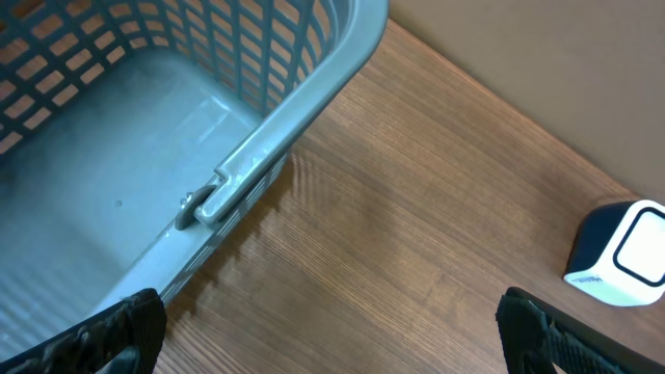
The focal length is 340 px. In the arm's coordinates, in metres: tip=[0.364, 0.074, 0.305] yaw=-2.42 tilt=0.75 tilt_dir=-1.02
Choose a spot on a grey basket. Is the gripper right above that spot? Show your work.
Grey basket: at (164, 94)
Spot straight below the gripper: (290, 289)
Offset right in the image ≈ -0.161 m
Offset up in the image ≈ 0.224 m
Image right, in the arm's axes = (cos(yaw), sin(yaw)) = (cos(-2.42), sin(-2.42)) = (-0.751, -0.661)
Image up, in the arm's axes = (-sin(yaw), cos(yaw)) = (0.661, -0.751)
Move = offset right × image right + offset up × image up = -0.161 × (-0.751, -0.661) + 0.224 × (0.661, -0.751) = (0.269, -0.062) m
Goal = tip + move = (0.364, 0.074) + (0.269, -0.062) = (0.633, 0.012) m
Length of the move = √(0.269² + (-0.062)²) = 0.276 m
Lined up (within 0.02 m)? 0.276 ≥ 0.02, so no
